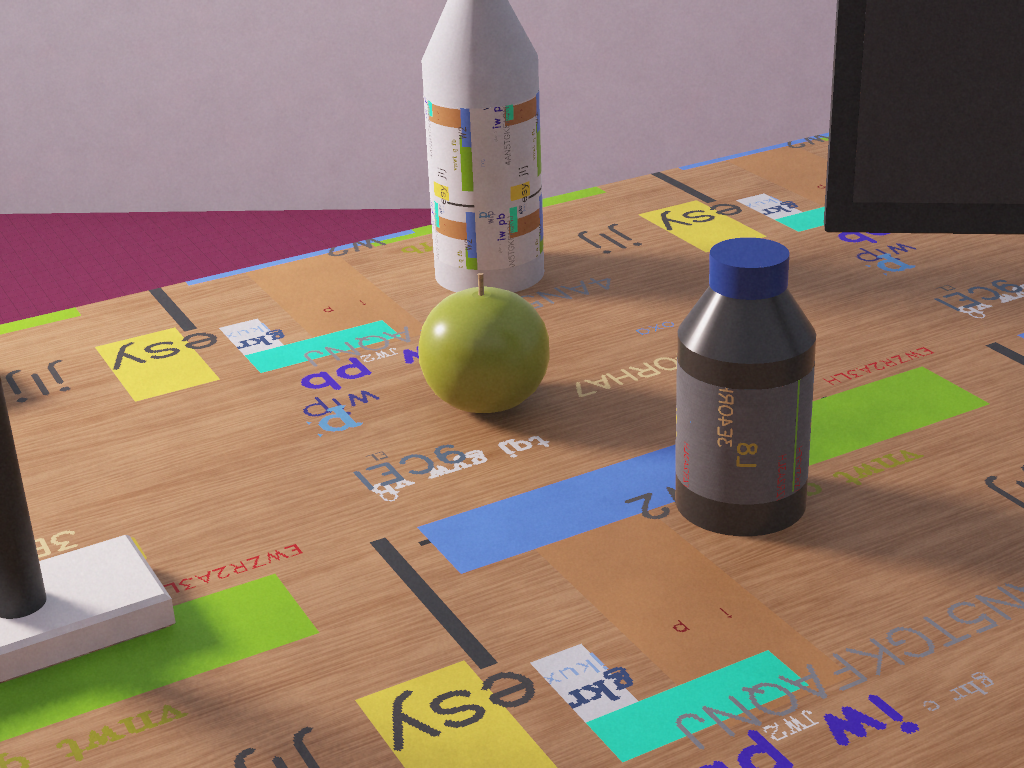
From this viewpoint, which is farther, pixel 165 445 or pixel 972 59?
pixel 165 445

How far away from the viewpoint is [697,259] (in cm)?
87.1

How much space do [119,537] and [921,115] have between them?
0.338 m

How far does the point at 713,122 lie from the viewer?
3010mm

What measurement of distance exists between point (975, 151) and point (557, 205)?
1.440 feet

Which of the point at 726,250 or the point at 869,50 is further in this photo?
the point at 726,250

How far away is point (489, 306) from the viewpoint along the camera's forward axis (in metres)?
0.695

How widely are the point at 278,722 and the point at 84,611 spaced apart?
0.090 metres

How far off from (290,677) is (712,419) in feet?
0.612

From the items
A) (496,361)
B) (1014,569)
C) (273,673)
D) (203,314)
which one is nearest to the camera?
(273,673)

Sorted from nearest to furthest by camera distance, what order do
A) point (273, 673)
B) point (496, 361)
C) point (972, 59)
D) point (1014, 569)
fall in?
point (972, 59)
point (273, 673)
point (1014, 569)
point (496, 361)

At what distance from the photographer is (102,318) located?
2.721ft

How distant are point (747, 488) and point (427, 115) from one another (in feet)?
0.989

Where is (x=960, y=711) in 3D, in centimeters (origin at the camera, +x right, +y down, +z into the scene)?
(15.0, 11.0, 52.3)

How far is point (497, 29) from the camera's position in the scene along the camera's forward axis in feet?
2.570

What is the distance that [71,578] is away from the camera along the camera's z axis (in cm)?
58.6

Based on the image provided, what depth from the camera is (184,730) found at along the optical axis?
52.9 centimetres

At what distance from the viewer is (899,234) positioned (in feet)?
2.929

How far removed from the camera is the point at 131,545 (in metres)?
0.604

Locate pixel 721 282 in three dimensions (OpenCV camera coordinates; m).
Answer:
(0.079, -0.038, 0.590)

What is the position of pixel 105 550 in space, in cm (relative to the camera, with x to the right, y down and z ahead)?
(-15.6, 6.4, 60.2)

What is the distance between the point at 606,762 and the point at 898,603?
139mm
